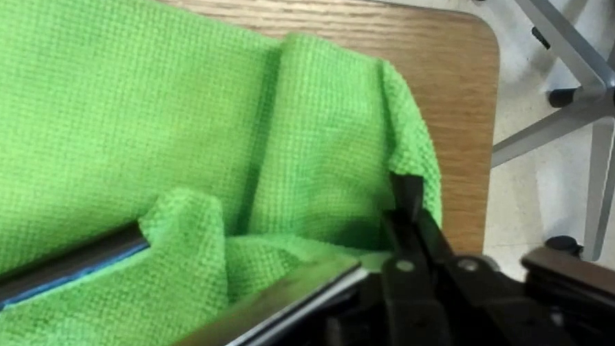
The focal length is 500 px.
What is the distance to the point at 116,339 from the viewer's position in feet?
0.53

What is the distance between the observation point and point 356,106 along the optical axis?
17.6cm

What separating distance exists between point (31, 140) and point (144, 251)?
0.161 ft

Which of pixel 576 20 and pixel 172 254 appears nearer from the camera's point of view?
pixel 172 254

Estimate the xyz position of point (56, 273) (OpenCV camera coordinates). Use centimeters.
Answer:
(-7.7, 3.1, 15.7)

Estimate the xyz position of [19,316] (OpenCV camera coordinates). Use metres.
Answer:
(-0.088, 0.044, 0.158)

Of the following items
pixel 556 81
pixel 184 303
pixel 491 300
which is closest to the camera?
pixel 491 300

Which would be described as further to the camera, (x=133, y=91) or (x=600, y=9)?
(x=600, y=9)

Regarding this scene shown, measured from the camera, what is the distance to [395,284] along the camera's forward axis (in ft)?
0.39

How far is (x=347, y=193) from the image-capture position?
177 mm

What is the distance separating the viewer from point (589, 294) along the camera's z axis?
11.0 centimetres

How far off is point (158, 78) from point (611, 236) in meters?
1.19

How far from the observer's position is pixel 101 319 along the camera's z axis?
162 mm

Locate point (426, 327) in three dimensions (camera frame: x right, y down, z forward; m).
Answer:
(0.023, 0.029, 0.094)

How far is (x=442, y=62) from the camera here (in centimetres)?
19.0

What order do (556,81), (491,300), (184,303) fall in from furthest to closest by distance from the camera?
1. (556,81)
2. (184,303)
3. (491,300)

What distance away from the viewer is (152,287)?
0.539ft

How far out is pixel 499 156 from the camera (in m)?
0.93

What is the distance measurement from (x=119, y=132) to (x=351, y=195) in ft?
0.26

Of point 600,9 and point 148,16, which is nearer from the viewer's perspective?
point 148,16

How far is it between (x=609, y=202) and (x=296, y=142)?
36.46 inches

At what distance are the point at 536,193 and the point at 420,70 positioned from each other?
0.96m

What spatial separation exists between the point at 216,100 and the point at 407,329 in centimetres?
11.0
